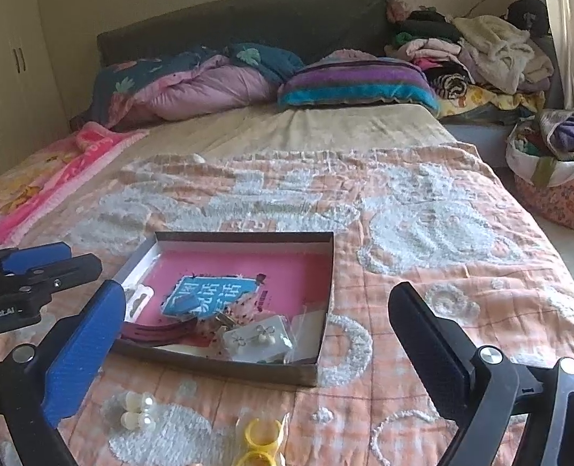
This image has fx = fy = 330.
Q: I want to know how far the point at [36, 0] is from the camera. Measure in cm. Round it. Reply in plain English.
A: From the lens, the point at [36, 0] is about 173 centimetres away.
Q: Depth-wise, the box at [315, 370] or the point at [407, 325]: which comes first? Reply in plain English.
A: Of the box at [315, 370] and the point at [407, 325], the lower depth value goes to the point at [407, 325].
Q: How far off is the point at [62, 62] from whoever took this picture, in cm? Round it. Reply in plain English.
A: The estimated depth of the point at [62, 62] from the camera is 211 centimetres.
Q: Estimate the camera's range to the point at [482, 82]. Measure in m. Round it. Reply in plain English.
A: In camera coordinates, the point at [482, 82] has a depth of 1.32 metres.
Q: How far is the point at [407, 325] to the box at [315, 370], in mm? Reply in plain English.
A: The distance of the point at [407, 325] from the box at [315, 370] is about 215 millimetres.
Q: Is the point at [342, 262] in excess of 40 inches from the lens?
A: No
